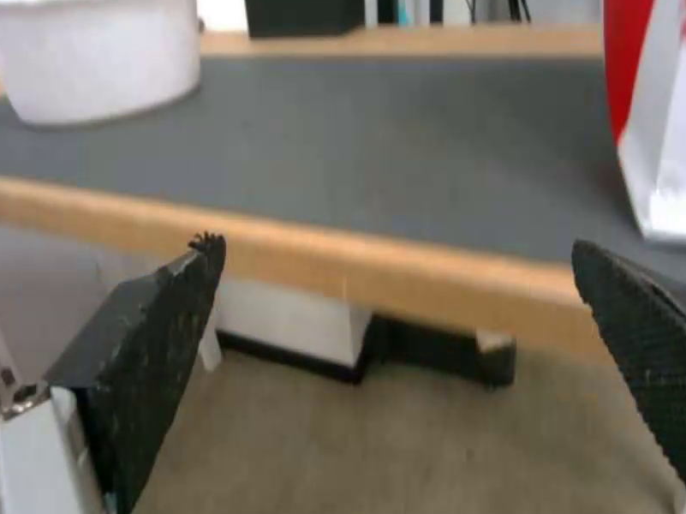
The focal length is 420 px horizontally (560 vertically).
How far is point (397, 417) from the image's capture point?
1.136 metres

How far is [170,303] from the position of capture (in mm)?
98

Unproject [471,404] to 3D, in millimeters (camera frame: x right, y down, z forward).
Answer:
(355, 305, 1131)

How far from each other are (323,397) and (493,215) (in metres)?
1.042

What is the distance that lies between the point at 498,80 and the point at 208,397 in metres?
1.127

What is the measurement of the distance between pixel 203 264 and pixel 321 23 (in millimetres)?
719

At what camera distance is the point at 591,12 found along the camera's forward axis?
2.422 m

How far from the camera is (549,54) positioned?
506mm

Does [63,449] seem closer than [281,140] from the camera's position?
Yes

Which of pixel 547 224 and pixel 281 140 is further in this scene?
pixel 281 140

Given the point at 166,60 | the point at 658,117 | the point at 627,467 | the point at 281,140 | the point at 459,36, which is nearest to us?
the point at 658,117

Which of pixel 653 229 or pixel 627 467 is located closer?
pixel 653 229

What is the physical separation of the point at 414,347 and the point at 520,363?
312mm

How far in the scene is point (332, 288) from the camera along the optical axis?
0.844 feet

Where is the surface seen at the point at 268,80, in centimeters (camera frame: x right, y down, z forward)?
(-9.3, -16.7, 52.8)

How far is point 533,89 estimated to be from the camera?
40.2 cm

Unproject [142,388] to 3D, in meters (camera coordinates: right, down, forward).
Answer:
(-0.040, 0.020, 0.087)

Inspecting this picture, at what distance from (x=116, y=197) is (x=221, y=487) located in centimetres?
90.2

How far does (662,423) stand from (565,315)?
0.125m

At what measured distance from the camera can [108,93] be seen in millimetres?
429

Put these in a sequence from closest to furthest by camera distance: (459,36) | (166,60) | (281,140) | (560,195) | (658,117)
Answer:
(658,117) → (560,195) → (281,140) → (166,60) → (459,36)

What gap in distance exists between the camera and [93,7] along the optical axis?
39.0 cm

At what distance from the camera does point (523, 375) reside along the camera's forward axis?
1.175 meters
